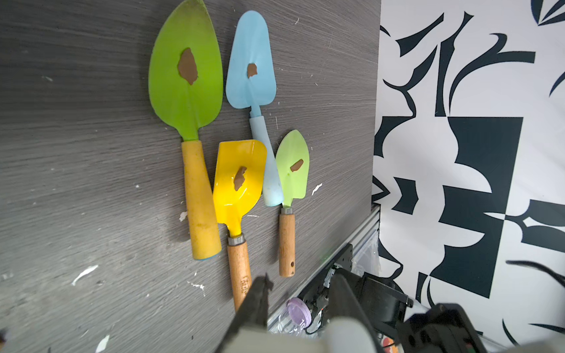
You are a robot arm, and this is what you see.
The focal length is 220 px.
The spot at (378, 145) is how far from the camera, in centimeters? 63.2 cm
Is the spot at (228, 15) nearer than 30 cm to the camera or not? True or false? true
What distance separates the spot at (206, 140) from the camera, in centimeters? 22.6 cm
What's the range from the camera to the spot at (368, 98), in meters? 0.516 m
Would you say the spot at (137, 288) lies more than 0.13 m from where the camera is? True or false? true
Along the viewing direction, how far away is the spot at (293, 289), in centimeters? 8.4 cm
